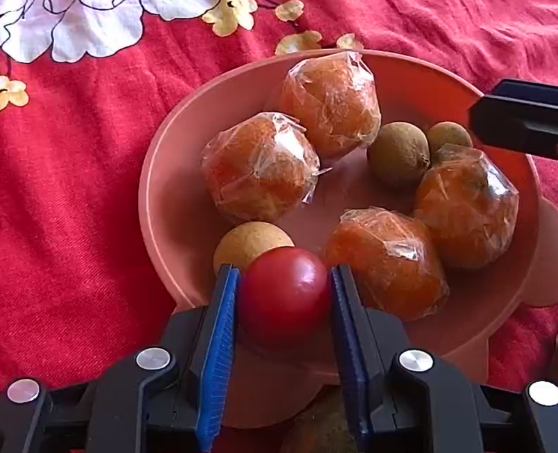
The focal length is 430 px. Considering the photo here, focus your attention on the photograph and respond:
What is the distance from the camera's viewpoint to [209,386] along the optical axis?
0.079 meters

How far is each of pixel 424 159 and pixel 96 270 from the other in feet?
0.414

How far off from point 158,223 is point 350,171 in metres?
0.078

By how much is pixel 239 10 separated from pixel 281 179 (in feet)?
0.349

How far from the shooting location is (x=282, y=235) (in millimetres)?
141

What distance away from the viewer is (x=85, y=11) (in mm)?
181

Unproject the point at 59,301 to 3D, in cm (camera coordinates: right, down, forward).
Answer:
(-7.1, 2.6, 12.6)

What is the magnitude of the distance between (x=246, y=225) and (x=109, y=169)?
0.187 ft

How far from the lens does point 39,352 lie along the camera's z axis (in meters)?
0.118

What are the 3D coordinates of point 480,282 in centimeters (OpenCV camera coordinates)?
(7.5, 2.2, 14.7)

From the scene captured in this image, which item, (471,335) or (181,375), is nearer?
(181,375)

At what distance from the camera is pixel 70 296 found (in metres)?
0.128

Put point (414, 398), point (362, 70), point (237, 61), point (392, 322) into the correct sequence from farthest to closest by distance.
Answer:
point (237, 61) > point (362, 70) > point (392, 322) > point (414, 398)

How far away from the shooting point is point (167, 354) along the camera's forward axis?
83 mm

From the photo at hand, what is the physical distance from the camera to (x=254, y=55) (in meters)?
0.185

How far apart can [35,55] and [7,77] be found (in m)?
0.018

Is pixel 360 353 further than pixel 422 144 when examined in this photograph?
No

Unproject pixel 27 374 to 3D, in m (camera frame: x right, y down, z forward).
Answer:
(-0.079, 0.049, 0.114)

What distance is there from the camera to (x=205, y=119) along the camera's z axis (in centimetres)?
16.0

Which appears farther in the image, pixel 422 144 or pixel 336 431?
pixel 422 144

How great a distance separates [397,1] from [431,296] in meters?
0.173

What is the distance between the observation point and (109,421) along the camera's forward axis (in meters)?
0.064

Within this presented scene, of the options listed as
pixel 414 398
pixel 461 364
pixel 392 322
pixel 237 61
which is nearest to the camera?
pixel 414 398
